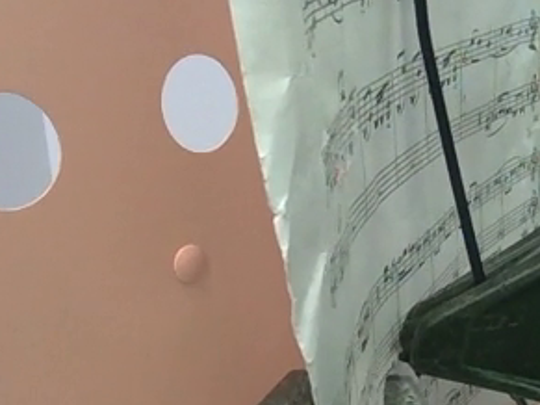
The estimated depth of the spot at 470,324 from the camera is 184 mm.
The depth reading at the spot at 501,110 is 235 mm.
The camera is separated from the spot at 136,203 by 171 mm.
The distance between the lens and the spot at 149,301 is 172 mm.
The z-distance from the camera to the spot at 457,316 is 185 mm.
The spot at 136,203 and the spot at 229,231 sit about 30 mm from each other.
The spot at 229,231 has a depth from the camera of 194 mm.
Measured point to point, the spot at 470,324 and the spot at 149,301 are 74 mm apart.
